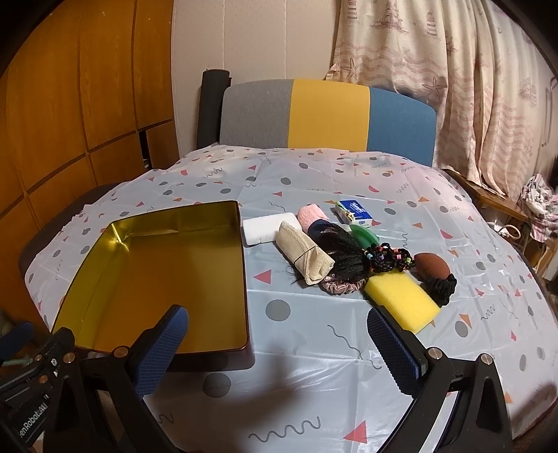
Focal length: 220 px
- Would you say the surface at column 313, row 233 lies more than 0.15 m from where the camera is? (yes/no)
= yes
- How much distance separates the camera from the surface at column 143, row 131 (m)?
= 0.984
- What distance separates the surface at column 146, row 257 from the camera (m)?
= 0.328
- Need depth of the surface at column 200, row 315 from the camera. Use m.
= 0.248
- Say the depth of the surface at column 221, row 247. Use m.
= 0.350
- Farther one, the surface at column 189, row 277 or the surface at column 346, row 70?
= surface at column 346, row 70
